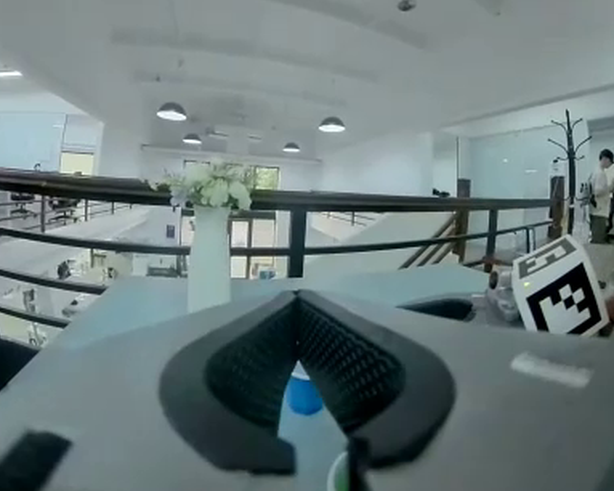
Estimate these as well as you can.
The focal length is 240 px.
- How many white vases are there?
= There is one white vase.
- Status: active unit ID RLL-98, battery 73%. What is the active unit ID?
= The active unit ID is RLL-98.
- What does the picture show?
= It shows a gripper above a table with a vase of flowers and a marker cube, beside a railing in a bright white indoor space.
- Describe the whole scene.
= A black gripper reaches over a grey table holding a white vase of pale flowers and a white cube with a black-and-white marker pattern. Behind the table, a dark railing overlooks a bright lower floor, with dome-shaped lamps hanging from the white ceiling. A person stands near a coat rack on the right.
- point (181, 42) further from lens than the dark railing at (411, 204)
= yes
